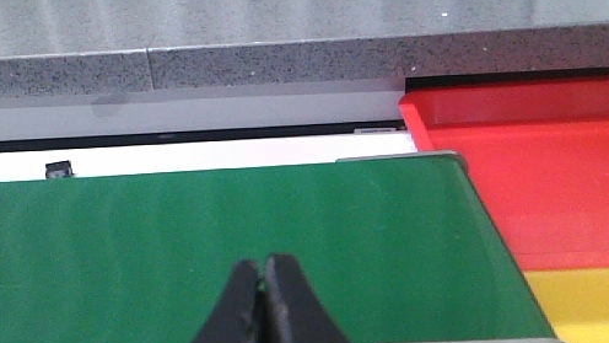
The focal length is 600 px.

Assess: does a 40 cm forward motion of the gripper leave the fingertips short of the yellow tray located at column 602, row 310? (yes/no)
no
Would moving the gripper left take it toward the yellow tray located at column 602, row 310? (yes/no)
no
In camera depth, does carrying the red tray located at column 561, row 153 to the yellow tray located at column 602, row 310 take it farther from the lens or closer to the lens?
closer
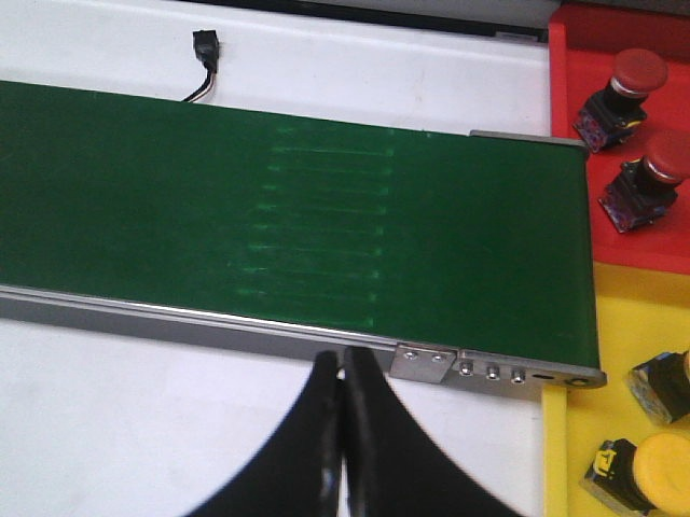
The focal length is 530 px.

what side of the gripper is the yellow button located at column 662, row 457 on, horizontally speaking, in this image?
right
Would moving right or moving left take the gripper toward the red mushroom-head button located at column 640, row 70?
right
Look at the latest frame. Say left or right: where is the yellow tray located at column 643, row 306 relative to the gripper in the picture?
right
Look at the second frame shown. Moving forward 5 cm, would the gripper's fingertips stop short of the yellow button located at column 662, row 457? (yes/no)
yes
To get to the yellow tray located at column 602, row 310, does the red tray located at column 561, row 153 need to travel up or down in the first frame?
down
